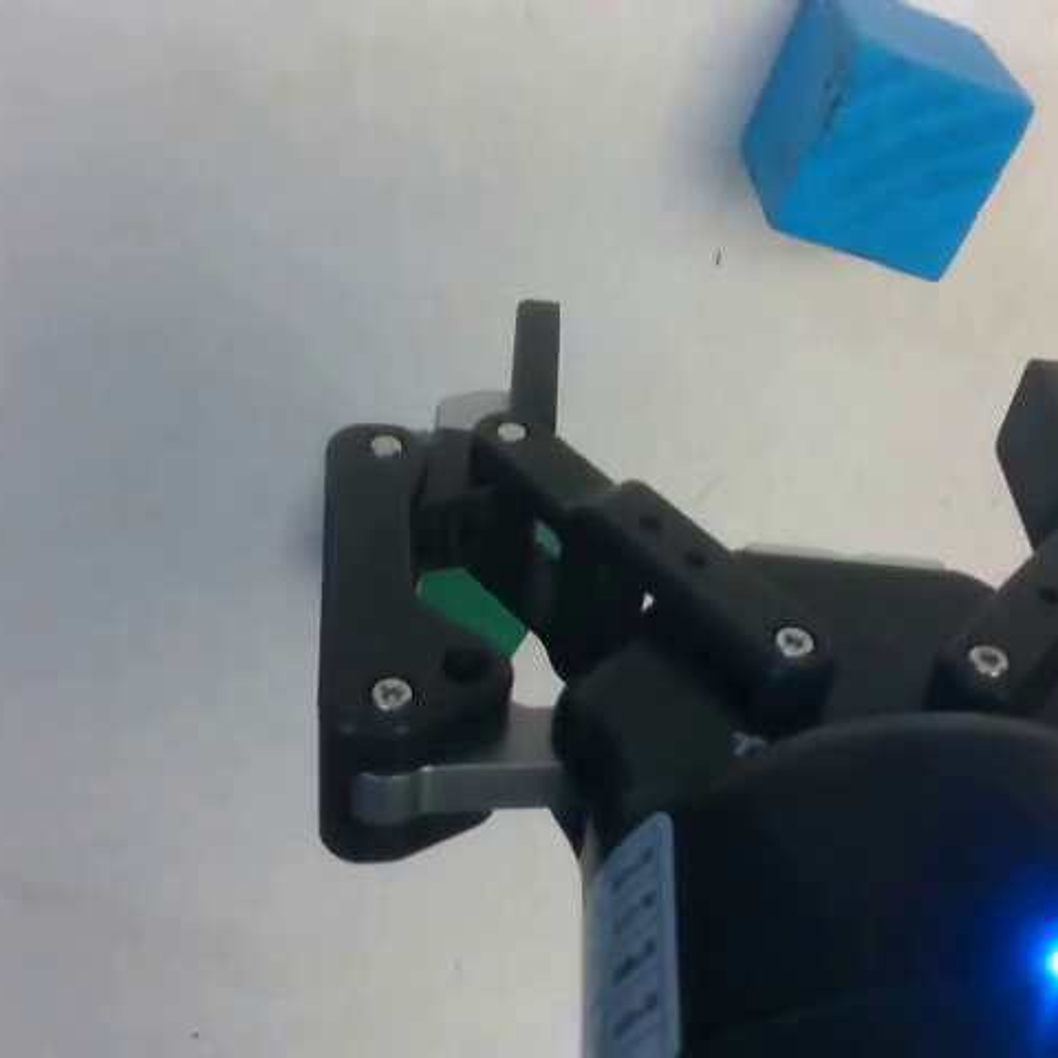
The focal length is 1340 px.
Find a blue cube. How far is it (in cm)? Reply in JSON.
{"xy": [889, 122], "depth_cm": 31.8}
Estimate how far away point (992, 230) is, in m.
0.40
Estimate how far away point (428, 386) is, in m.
0.42
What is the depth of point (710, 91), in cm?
36.2
